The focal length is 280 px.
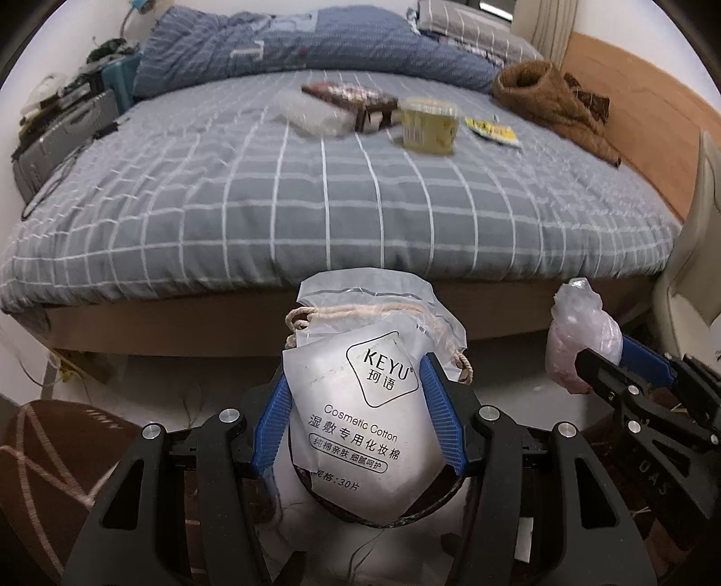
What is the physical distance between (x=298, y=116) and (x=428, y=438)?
0.385 meters

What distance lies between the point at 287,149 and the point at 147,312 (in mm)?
281

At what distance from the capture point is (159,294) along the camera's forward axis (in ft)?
0.816

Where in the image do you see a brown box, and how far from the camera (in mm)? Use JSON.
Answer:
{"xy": [352, 97], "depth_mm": 327}

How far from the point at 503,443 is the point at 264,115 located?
500 millimetres

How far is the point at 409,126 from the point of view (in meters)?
0.290

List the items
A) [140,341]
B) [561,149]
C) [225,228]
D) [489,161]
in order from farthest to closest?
[561,149] > [140,341] > [489,161] > [225,228]

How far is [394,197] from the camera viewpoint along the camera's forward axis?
24.9 centimetres

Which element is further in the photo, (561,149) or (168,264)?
(561,149)

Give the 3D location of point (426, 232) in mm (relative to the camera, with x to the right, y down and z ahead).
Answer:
(64, -61, 251)

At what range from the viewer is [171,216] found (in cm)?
22.1

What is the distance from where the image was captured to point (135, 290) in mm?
237

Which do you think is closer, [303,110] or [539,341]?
[303,110]

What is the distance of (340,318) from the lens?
12.2cm

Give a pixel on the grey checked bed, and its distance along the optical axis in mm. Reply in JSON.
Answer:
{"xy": [315, 193], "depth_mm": 242}

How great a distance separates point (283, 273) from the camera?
0.251 meters

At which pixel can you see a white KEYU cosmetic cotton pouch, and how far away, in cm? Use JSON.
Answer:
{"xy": [360, 419], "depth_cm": 8.9}

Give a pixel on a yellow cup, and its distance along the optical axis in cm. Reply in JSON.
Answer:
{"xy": [428, 126], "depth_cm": 27.8}

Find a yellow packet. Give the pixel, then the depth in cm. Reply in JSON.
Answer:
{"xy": [490, 131], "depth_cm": 40.1}

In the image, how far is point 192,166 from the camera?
257 millimetres

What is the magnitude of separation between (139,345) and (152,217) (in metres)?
0.287

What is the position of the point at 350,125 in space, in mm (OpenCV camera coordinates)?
(-11, -238, 331)

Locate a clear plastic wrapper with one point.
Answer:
(311,112)
